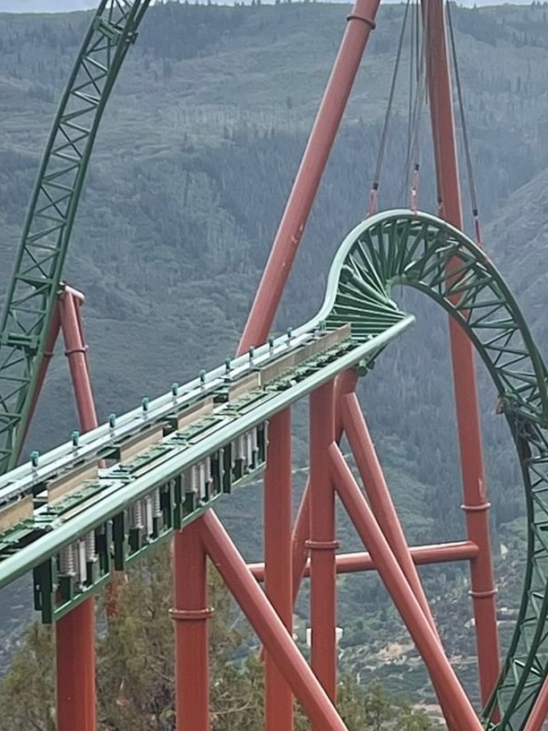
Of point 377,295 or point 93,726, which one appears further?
point 377,295

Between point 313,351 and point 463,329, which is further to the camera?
point 463,329

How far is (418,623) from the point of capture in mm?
22968

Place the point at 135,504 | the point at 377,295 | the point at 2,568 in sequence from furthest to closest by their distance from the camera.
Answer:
the point at 377,295 > the point at 135,504 > the point at 2,568

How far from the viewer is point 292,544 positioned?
2265 cm

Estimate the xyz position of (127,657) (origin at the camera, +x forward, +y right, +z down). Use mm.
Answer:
(27492, -1944, 3878)

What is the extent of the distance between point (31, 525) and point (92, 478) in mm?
1857

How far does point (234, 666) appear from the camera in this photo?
29.8 meters

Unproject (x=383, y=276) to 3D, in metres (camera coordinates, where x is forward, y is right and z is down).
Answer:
(28.28, 1.49, -1.21)

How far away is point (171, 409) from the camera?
65.8 feet

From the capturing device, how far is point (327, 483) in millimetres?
23811

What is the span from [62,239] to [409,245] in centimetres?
651

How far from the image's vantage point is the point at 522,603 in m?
35.3

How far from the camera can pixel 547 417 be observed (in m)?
35.1

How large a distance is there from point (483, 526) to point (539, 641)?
9.52 ft

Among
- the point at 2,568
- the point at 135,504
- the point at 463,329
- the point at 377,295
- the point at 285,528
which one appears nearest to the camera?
the point at 2,568

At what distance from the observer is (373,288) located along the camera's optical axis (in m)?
27.2

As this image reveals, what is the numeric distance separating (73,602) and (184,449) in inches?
120

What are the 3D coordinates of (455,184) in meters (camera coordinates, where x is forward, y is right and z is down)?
(33.32, 2.90, -2.88)

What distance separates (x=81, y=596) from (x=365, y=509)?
24.5ft

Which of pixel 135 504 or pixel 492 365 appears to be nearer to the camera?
pixel 135 504

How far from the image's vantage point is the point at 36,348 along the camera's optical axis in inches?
1292

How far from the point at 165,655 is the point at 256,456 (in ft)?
27.0
